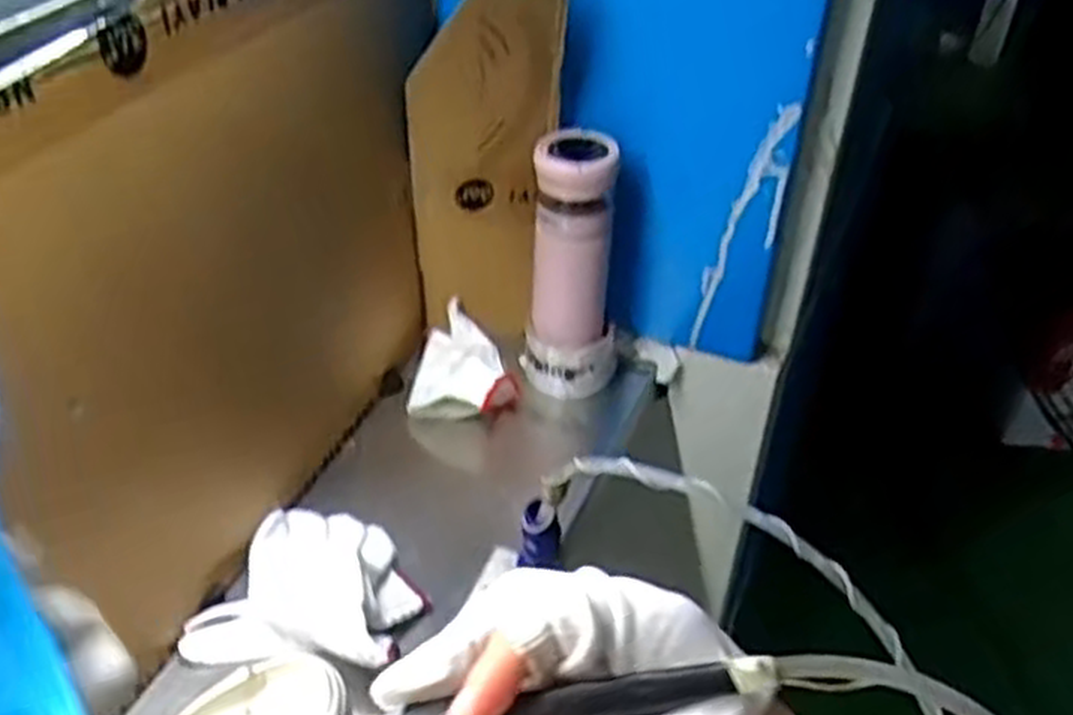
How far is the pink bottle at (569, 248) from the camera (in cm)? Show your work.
Edges: (573, 128), (567, 399)
Physical size ≈ 24.4 cm
Size in pixels = √((573 − 567)² + (399 − 128)²) = 271 px
Focal length ≈ 990 px
Distance = focal length × physical size ÷ size in pixels = 990 × 24.4 ÷ 271 = 89.1 cm
